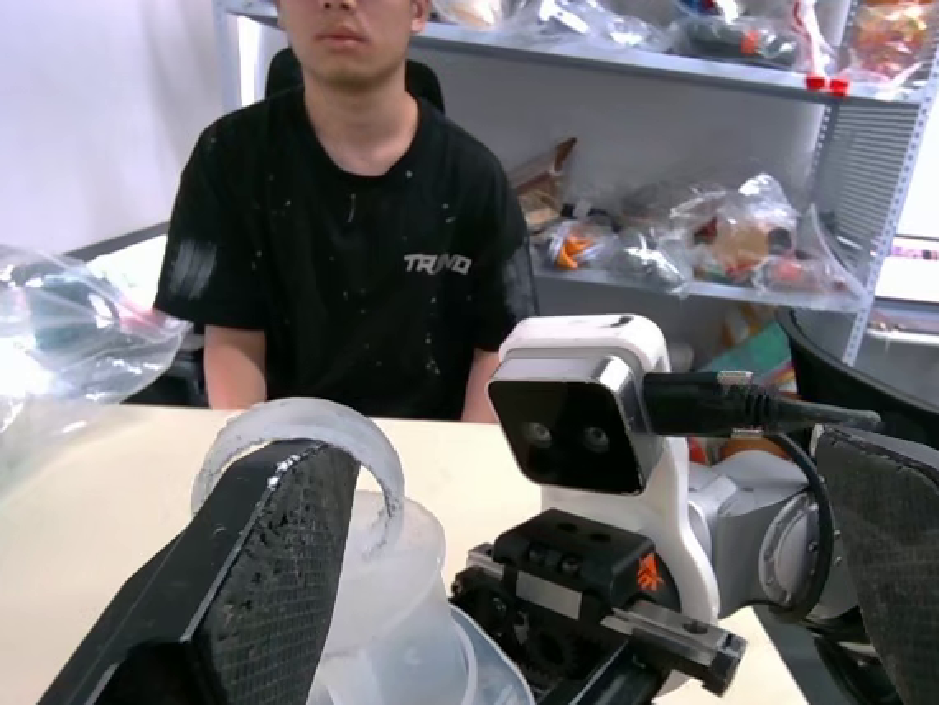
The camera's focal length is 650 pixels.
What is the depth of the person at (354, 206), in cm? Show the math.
Real size ≈ 43.7 cm
Edge pixels: (175, 197), (521, 215)
Size in the image = √((521 - 175)² + (215 - 197)²) = 346 px
Distance from the camera = focal length × real size / size in the image = 650 × 43.7 / 346 = 82.1 cm
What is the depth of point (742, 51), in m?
1.336
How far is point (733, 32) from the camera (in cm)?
131.8
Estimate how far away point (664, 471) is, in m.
0.176
